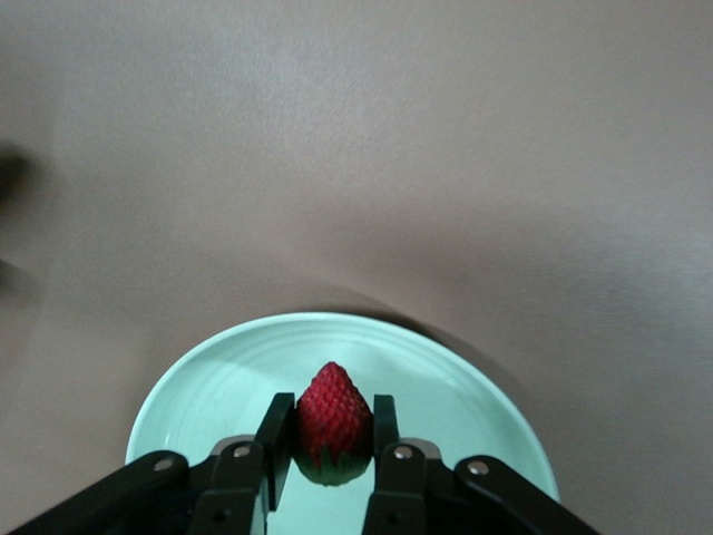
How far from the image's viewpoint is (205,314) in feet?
0.69

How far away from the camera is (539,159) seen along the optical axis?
177mm

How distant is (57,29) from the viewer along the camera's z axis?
19.0 cm

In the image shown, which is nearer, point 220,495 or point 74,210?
point 220,495

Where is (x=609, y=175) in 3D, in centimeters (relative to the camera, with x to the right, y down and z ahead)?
(10.2, -3.9, 17.5)

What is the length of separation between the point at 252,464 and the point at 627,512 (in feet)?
0.63

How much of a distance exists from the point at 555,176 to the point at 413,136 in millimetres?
61

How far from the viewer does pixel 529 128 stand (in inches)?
6.88

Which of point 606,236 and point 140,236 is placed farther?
point 140,236

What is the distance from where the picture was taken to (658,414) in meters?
0.19

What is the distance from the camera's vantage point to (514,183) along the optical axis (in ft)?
0.59

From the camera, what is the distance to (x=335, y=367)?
160 mm

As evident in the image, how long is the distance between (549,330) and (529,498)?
106 mm

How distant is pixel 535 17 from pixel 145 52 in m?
0.16

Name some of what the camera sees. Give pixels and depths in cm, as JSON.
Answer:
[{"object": "strawberry", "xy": [333, 419], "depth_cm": 14.4}, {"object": "plate", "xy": [212, 378], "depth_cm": 20.4}]

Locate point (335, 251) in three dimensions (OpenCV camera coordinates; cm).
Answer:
(-1.1, -0.9, 19.5)

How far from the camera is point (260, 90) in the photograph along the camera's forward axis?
0.606ft

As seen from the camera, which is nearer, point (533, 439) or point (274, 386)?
point (533, 439)
